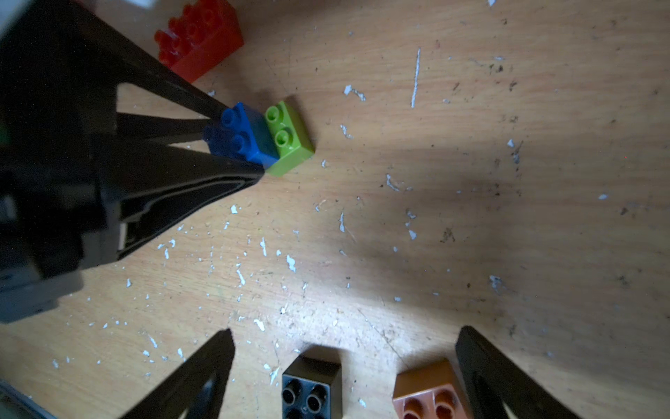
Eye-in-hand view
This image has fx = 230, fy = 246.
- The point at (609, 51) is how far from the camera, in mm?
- 109 mm.
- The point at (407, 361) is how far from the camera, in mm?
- 135 mm.
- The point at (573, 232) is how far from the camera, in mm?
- 112 mm.
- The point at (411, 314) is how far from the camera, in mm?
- 135 mm.
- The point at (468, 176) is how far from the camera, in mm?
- 127 mm.
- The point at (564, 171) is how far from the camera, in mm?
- 114 mm.
